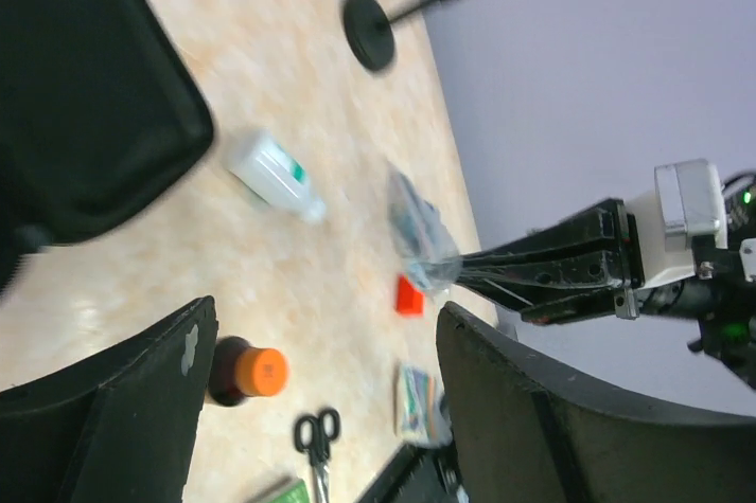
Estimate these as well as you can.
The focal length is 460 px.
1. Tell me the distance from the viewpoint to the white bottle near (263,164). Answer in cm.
Somewhere near 38cm.
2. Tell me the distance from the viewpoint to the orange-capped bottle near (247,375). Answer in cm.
Somewhere near 27cm.
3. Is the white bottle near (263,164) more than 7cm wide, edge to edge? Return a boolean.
False
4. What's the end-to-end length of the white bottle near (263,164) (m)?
Estimated 0.11m.
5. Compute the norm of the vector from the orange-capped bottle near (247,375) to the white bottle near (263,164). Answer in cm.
That's roughly 18cm.
